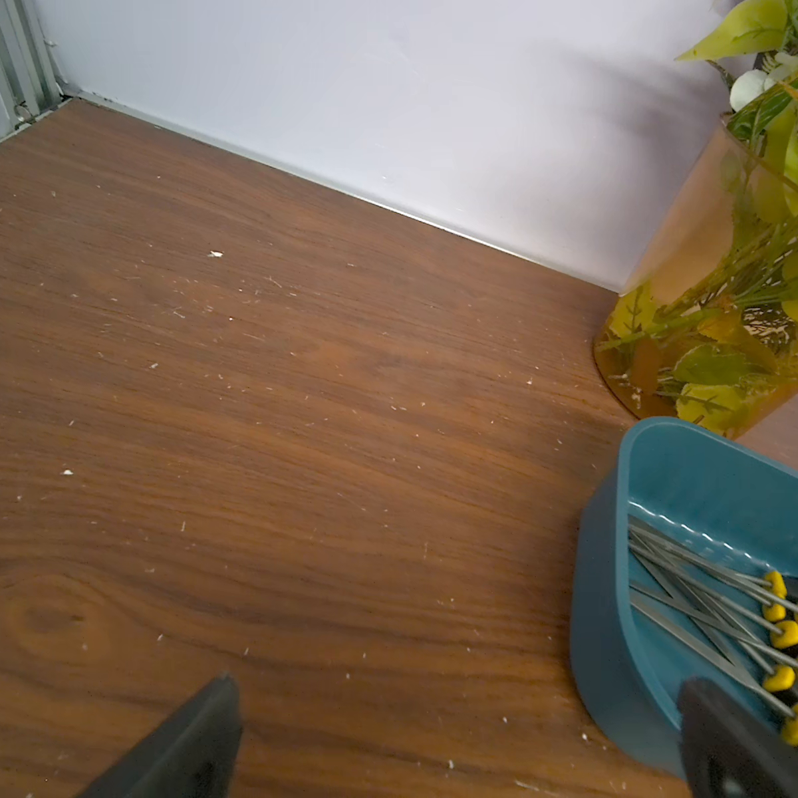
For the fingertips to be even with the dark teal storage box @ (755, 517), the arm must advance 16.5 cm.
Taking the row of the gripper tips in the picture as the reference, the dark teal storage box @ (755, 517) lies above it.
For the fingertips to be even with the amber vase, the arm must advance 22.6 cm.
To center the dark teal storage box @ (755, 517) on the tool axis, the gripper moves 18.9 cm right and 8.3 cm down.
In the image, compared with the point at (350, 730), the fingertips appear higher.
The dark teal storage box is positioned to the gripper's right.
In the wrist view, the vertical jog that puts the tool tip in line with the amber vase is 3.9 cm up.
